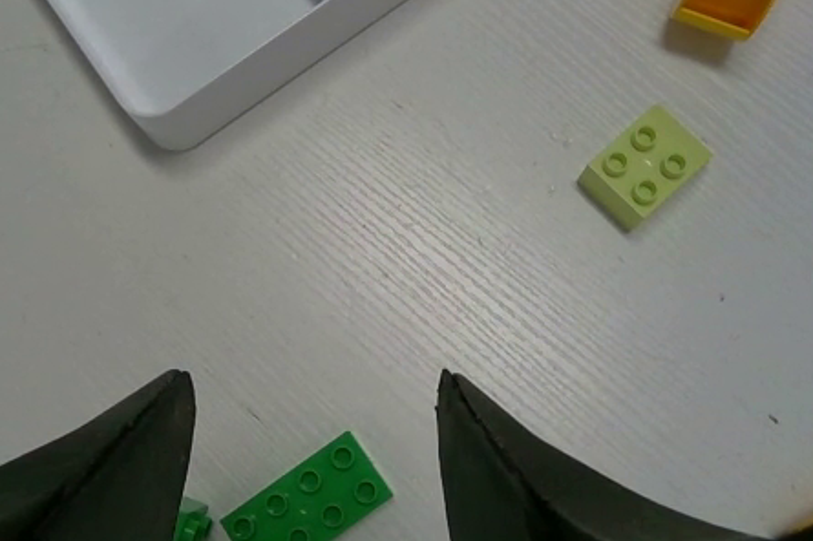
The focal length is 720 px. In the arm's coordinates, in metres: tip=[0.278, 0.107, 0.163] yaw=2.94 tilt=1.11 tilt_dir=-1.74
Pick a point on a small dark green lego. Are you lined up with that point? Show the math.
Small dark green lego: pixel (333, 490)
Where the gripper would land if lowered straight down: (355, 429)
Offset right in the image ~ -0.008 m
Offset up in the image ~ -0.025 m
Image right, in the arm's axes = (cos(yaw), sin(yaw)) = (cos(2.94), sin(2.94)) = (-0.980, 0.200)
Image up, in the arm's axes = (-sin(yaw), cos(yaw)) = (-0.200, -0.980)
Move = offset right * image right + offset up * image up = -0.008 * (-0.980, 0.200) + (-0.025) * (-0.200, -0.980) = (0.013, 0.023) m
New position = tip + move = (0.278, 0.107) + (0.013, 0.023) = (0.291, 0.130) m
Length of the move = sqrt(0.013**2 + 0.023**2) = 0.026 m
Lined up (within 0.02 m)? 0.026 >= 0.02, so no
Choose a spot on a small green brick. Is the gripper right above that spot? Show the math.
Small green brick: pixel (658, 154)
Where the gripper would land if lowered straight down: (355, 429)
Offset right in the image ~ 0.123 m
Offset up in the image ~ 0.108 m
Image right, in the arm's axes = (cos(yaw), sin(yaw)) = (cos(2.94), sin(2.94)) = (-0.980, 0.200)
Image up, in the arm's axes = (-sin(yaw), cos(yaw)) = (-0.200, -0.980)
Move = offset right * image right + offset up * image up = 0.123 * (-0.980, 0.200) + 0.108 * (-0.200, -0.980) = (-0.142, -0.081) m
New position = tip + move = (0.278, 0.107) + (-0.142, -0.081) = (0.136, 0.026) m
Length of the move = sqrt((-0.142)**2 + (-0.081)**2) = 0.163 m
Lined up (within 0.02 m)? 0.163 >= 0.02, so no
